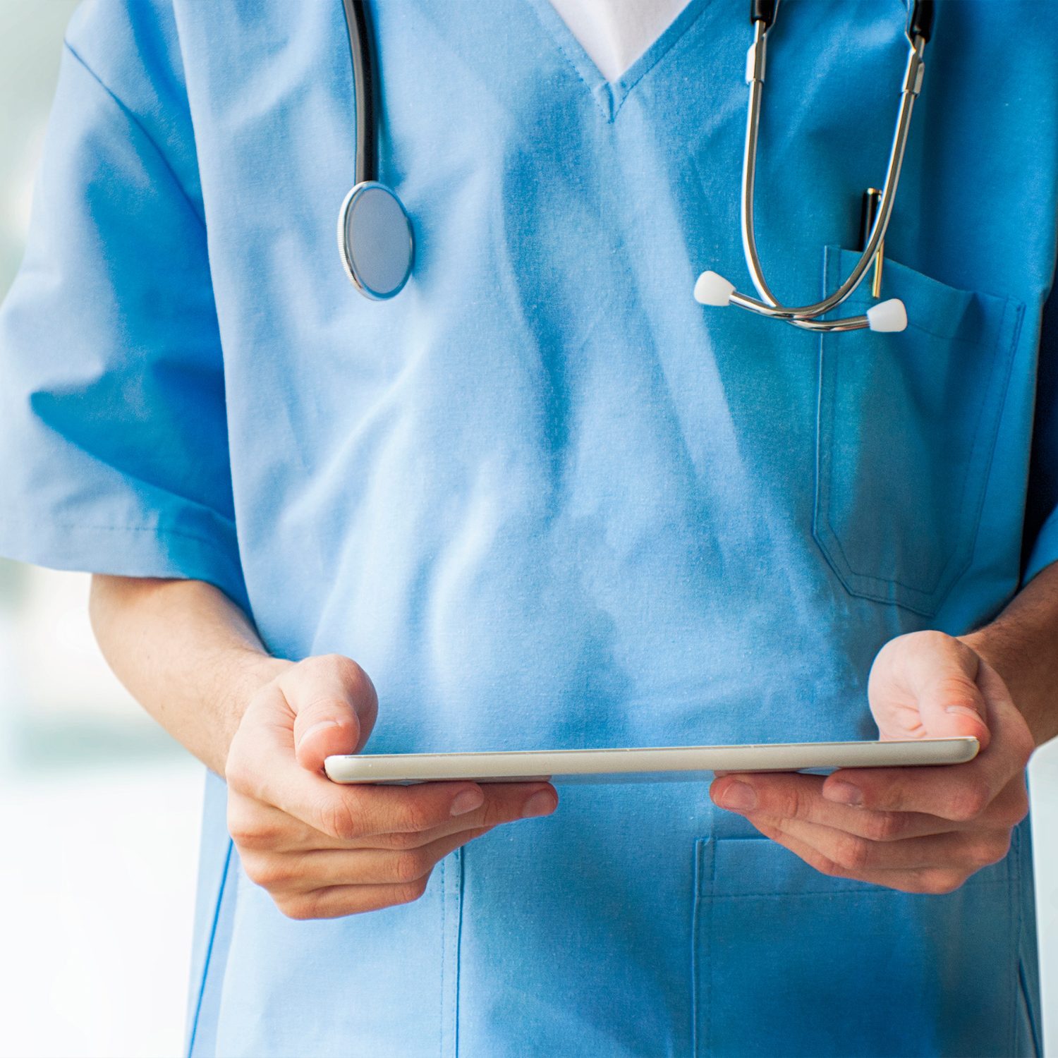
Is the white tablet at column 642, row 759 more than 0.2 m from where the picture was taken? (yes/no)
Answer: Yes.
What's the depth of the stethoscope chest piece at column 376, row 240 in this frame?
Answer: About 0.664 m.
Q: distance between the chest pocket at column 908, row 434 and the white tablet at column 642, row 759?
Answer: About 0.258 m.
